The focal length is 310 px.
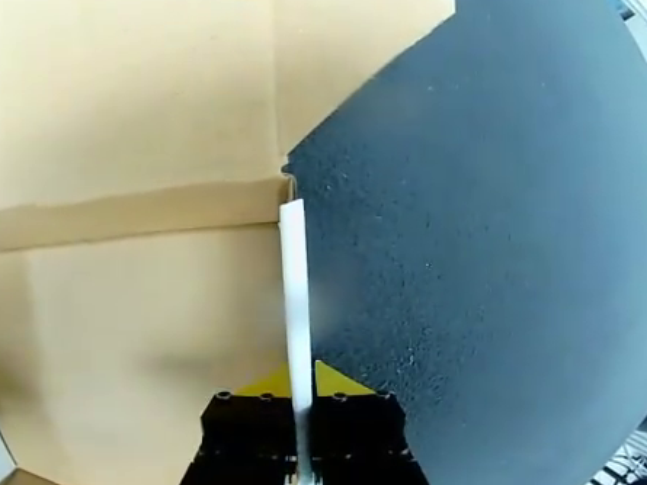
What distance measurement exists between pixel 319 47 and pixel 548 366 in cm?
18.6

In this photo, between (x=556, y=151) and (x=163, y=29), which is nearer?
(x=163, y=29)

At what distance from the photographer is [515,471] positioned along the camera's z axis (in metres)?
0.114

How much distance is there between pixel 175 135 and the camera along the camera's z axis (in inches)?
3.91

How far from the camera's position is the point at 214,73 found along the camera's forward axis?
0.103 m

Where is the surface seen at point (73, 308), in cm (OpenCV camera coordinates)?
(-10.2, 2.6, 9.3)

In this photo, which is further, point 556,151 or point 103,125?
point 556,151

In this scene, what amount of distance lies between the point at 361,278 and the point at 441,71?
9.8cm

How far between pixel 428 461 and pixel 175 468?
0.373 feet

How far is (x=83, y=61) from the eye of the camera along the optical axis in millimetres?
95

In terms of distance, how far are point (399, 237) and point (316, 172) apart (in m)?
0.038

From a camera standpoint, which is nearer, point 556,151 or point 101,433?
point 101,433

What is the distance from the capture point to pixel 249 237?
0.104 m

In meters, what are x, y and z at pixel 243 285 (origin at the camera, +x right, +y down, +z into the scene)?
(-0.028, 0.015, 0.103)

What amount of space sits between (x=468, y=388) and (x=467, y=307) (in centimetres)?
3.7

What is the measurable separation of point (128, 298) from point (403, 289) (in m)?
0.102

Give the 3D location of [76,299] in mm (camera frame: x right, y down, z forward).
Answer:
(-100, 22, 93)

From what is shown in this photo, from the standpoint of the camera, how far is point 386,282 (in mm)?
108

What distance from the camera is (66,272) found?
0.305 feet

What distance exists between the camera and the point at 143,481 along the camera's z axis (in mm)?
92

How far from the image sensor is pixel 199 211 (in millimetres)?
99
